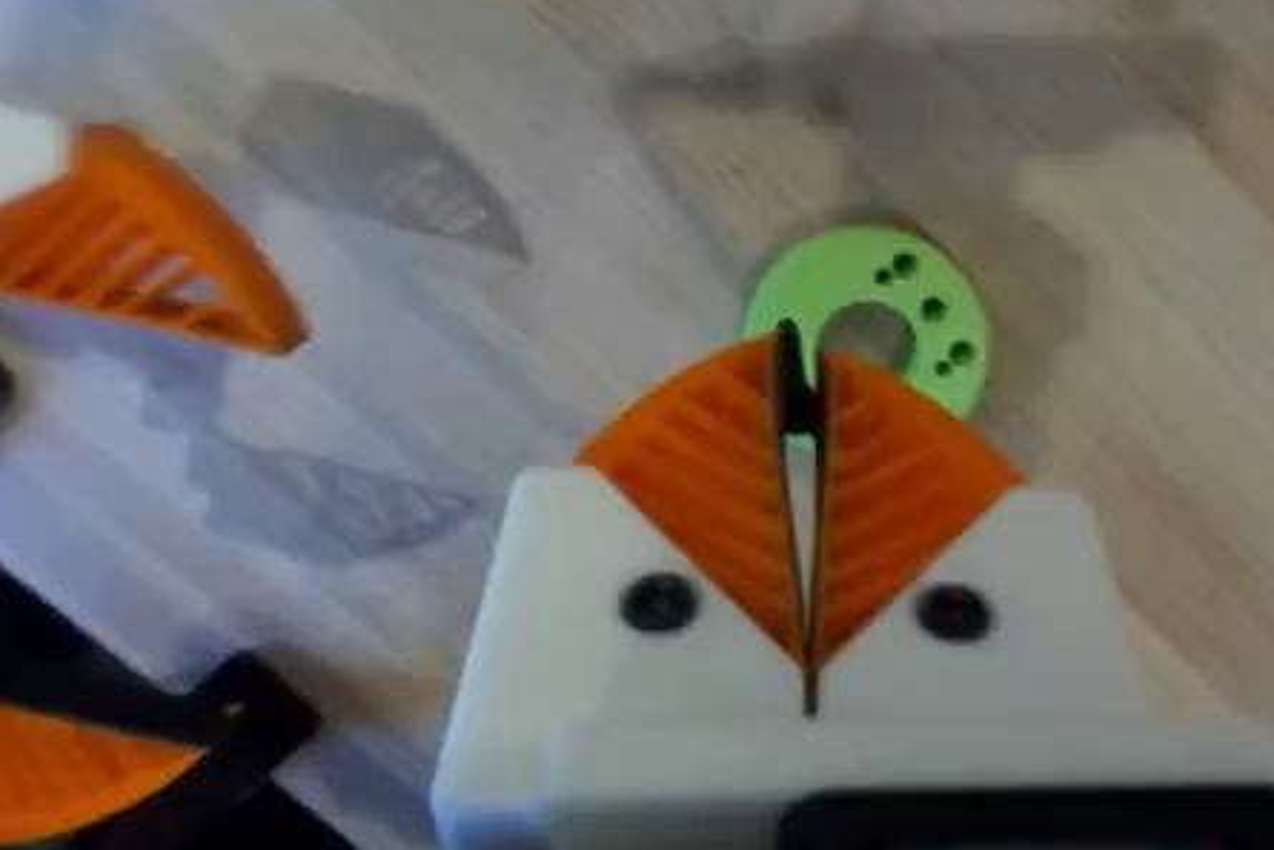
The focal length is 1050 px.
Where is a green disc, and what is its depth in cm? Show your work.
Pixel: (851, 267)
Edges: (765, 272), (989, 341)
Span in the image = √((989 − 765)² + (341 − 272)²) = 234 px
True span ≈ 8.4 cm
Depth = focal length × true span ÷ span in the image = 1050 × 8.4 ÷ 234 = 37.7 cm
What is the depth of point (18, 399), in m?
0.403
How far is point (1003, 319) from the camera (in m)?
0.395
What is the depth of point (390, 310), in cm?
39.4
